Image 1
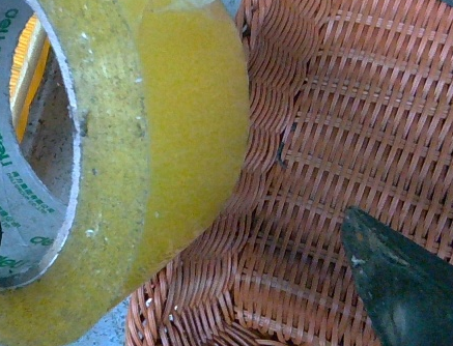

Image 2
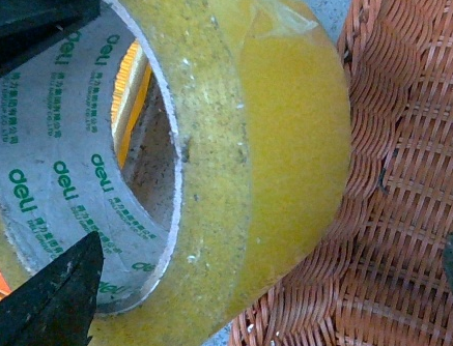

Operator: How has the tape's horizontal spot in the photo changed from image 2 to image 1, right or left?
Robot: left
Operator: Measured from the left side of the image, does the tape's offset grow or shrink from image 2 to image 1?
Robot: shrink
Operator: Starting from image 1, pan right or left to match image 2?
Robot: left
